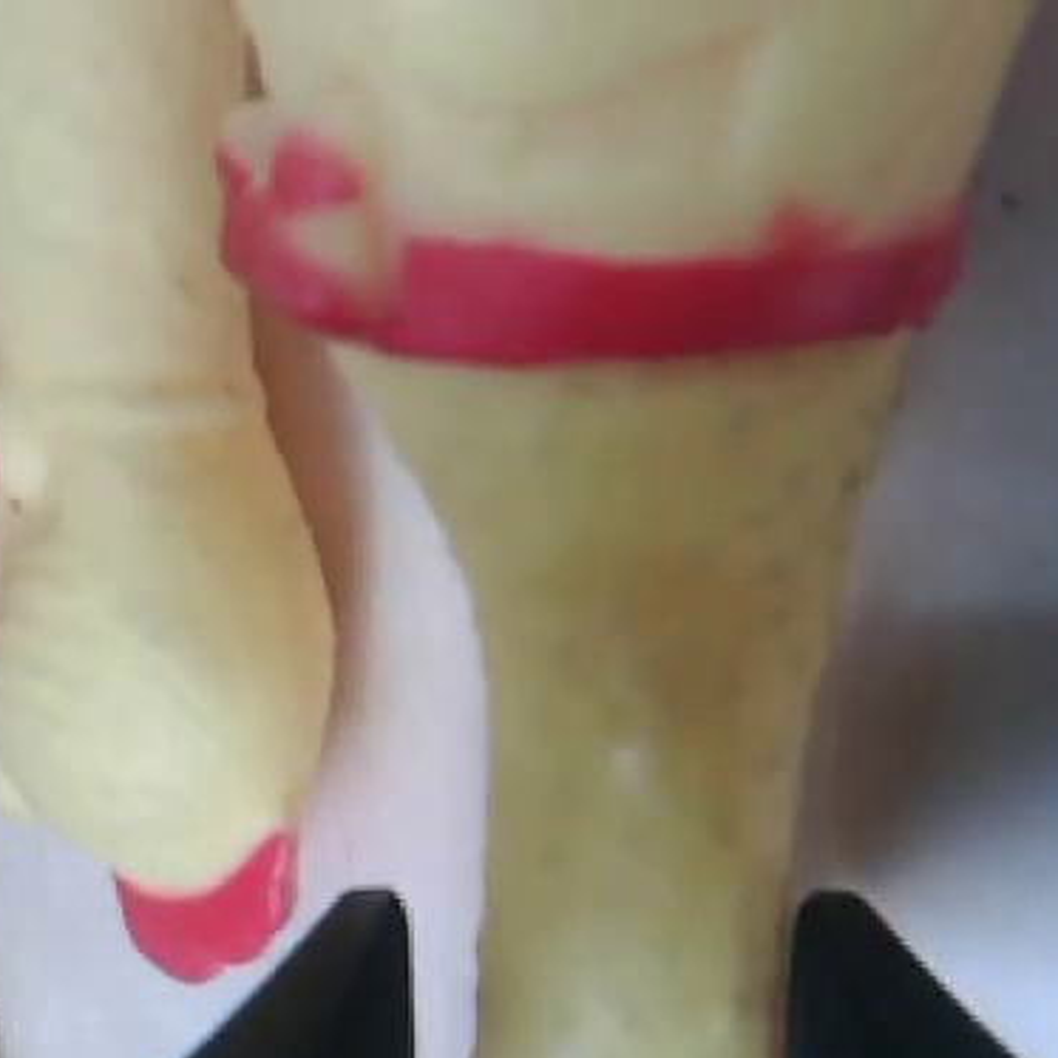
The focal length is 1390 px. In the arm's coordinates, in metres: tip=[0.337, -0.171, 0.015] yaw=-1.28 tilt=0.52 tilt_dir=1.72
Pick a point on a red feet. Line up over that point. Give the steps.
Red feet: at (191, 934)
Spot straight below the gripper: (609, 988)
Offset right in the picture ≈ -0.062 m
Offset up in the picture ≈ -0.018 m, after correcting for the viewing angle (in raw pixels, the point is above the landing spot)
Picture right, in the arm's axes = (cos(yaw), sin(yaw)) = (cos(-1.28), sin(-1.28)) = (0.287, -0.958)
Picture up, in the arm's axes = (-sin(yaw), cos(yaw)) = (0.958, 0.287)
Move = offset right × picture right + offset up × picture up = -0.062 × (0.287, -0.958) + (-0.018) × (0.958, 0.287) = (-0.035, 0.054) m
Target = tip + move = (0.337, -0.171) + (-0.035, 0.054) = (0.302, -0.117) m
Distance to move = √((-0.035)² + 0.054²) = 0.064 m
Already lined up (within 0.02 m)? 0.064 ≥ 0.02, so no
